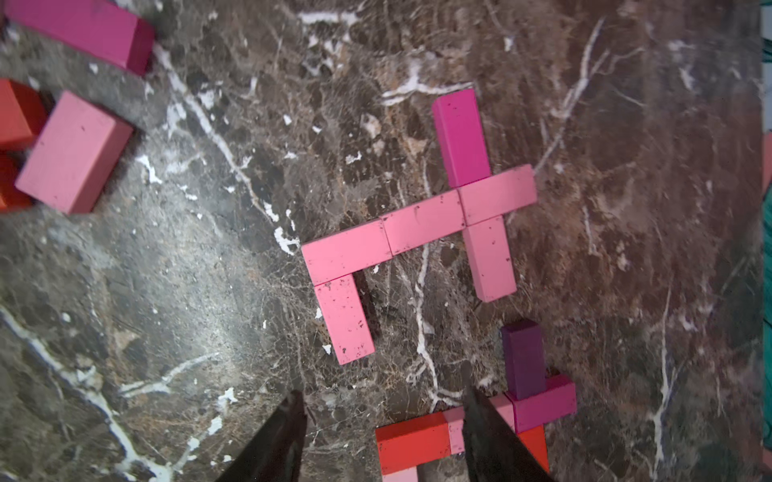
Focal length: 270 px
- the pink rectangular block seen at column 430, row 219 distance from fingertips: 13 cm
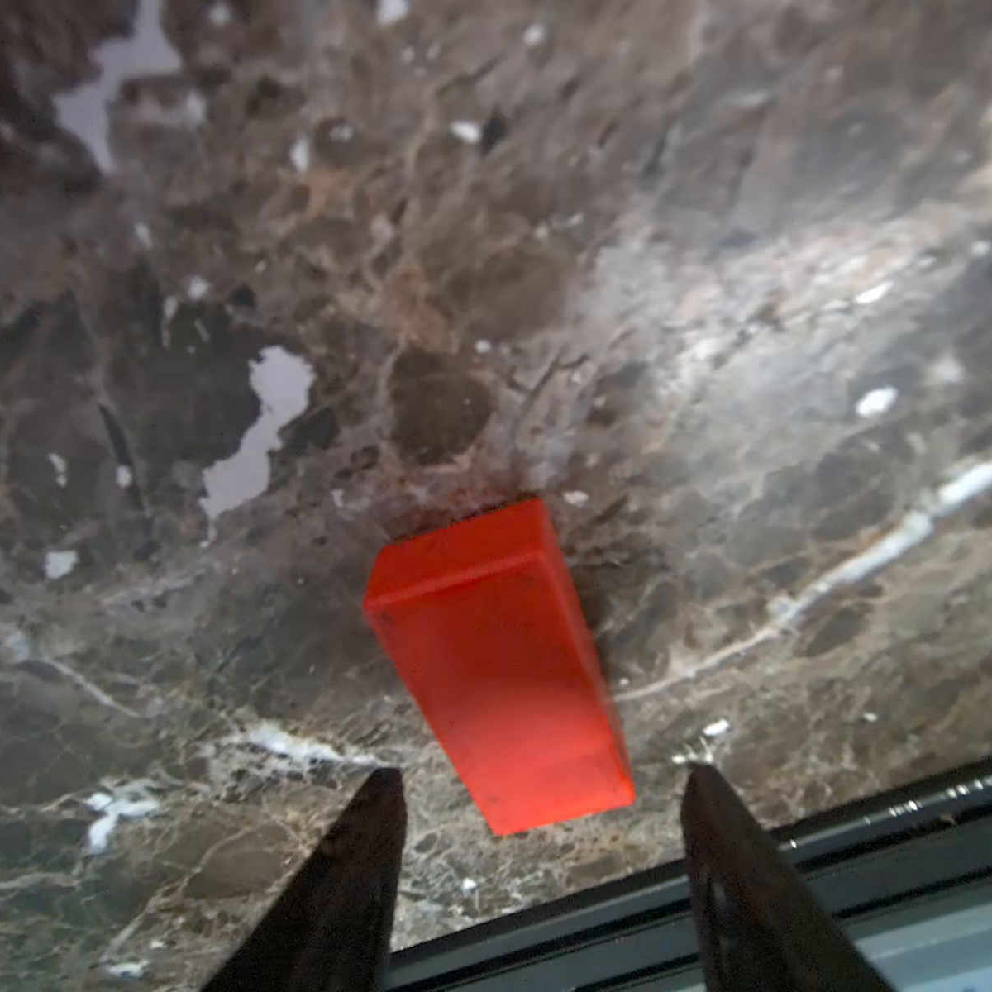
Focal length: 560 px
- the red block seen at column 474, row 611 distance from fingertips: 4 cm
